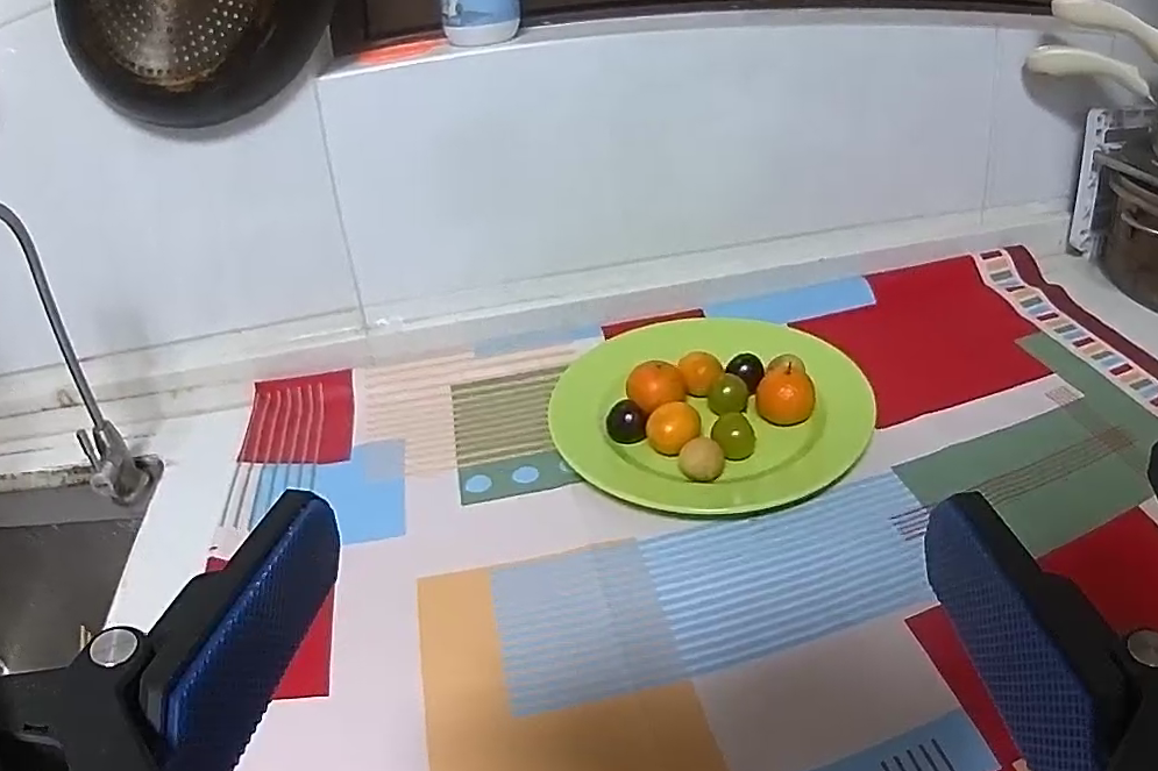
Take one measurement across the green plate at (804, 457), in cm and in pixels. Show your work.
Physical span ≈ 21.7 cm
Edge pixels: (548, 417), (875, 417)
Span in pixels = 875 - 548 = 327 px
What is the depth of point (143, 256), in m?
0.47
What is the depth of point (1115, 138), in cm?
61.0
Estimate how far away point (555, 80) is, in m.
0.51
